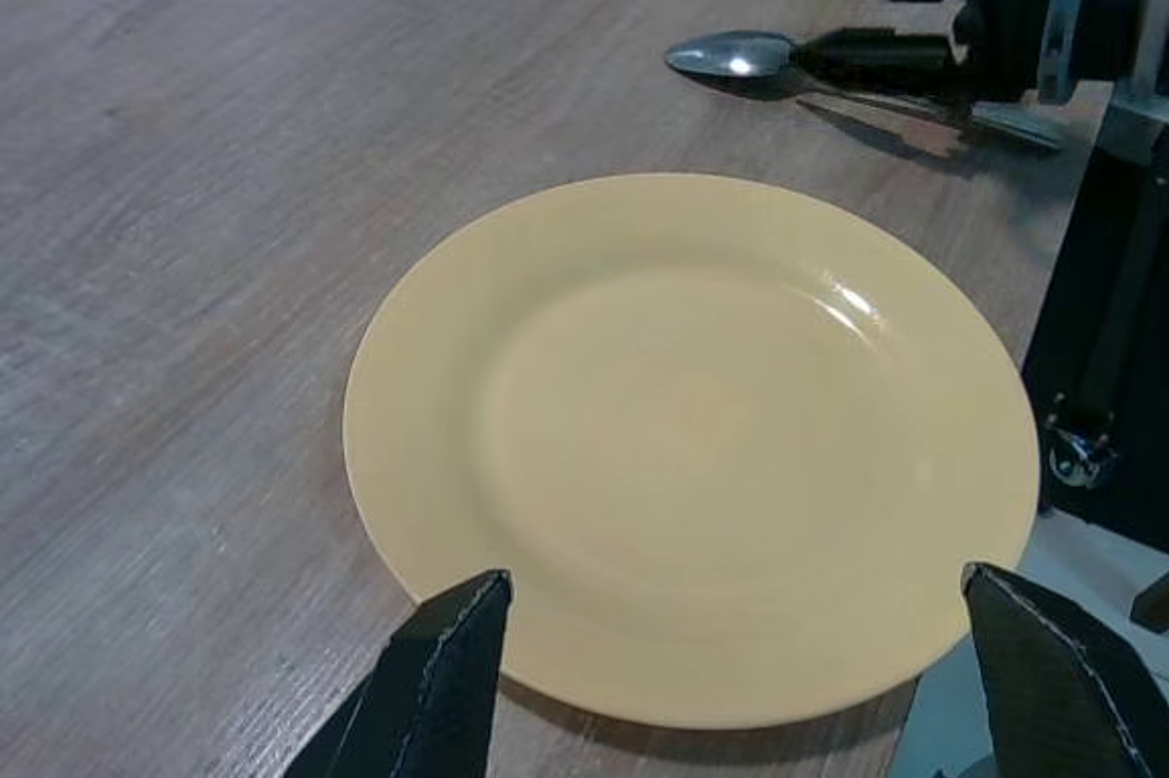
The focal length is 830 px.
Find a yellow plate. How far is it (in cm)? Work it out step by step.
Position in the image: (695, 404)
Opposite edges: (345, 450), (1034, 450)
Apparent size = 1034 - 345 = 689 px
Actual size: about 19.7 cm
Depth = focal length * actual size / apparent size = 830 * 19.7 / 689 = 23.7 cm
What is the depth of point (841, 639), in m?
0.21
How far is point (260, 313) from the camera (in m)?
0.27
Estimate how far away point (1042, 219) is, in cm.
33.5
